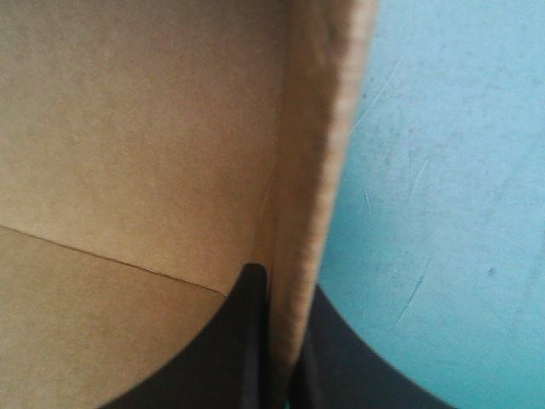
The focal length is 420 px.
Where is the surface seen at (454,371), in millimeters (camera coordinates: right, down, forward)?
(99, 101, 229)

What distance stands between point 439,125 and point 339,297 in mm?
109

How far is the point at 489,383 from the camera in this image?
22.7 centimetres

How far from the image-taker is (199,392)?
0.062 meters

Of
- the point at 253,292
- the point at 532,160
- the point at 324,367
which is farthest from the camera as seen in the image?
the point at 532,160

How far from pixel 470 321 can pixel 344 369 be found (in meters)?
0.187

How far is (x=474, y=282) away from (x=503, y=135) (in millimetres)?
79

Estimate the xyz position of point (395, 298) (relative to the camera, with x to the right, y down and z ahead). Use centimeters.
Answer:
(6.8, 6.3, 23.2)

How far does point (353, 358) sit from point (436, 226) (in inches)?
6.69

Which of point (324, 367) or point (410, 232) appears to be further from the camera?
point (410, 232)

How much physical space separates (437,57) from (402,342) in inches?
6.09

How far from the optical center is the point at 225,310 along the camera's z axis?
92 mm

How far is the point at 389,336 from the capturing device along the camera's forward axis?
0.234m

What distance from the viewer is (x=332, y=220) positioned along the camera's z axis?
0.775ft

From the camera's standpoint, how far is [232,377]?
0.220 feet

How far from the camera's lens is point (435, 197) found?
22.7cm

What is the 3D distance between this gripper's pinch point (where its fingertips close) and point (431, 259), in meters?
0.136

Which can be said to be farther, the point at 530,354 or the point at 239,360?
the point at 530,354

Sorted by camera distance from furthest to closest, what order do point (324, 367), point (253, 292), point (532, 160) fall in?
point (532, 160) → point (253, 292) → point (324, 367)

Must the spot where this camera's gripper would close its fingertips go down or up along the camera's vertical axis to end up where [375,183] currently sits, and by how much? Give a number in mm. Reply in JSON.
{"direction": "up", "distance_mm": 33}

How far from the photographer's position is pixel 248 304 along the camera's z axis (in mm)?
93

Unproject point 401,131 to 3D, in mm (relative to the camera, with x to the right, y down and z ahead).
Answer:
(70, -29, 228)

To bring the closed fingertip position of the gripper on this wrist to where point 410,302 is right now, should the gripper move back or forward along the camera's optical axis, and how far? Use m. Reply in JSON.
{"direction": "forward", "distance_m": 0.109}

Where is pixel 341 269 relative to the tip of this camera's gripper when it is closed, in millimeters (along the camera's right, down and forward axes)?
(38, 15, 114)

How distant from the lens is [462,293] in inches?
8.93

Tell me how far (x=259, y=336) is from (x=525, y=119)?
0.200 metres
